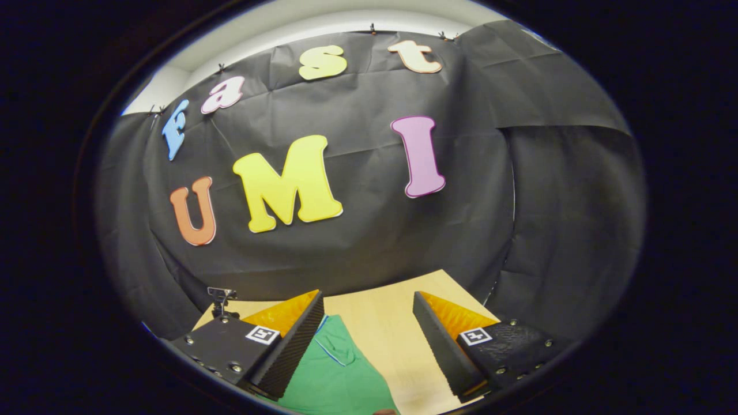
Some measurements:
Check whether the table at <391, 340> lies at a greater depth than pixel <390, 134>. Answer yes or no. no
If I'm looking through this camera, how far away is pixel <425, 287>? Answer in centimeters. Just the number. 59.9
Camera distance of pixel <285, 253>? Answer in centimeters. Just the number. 58.4
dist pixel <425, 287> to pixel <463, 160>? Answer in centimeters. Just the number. 55.8
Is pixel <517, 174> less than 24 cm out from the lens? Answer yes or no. no
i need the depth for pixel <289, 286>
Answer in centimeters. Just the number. 61.2
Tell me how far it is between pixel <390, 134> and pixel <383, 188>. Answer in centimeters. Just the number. 22.1
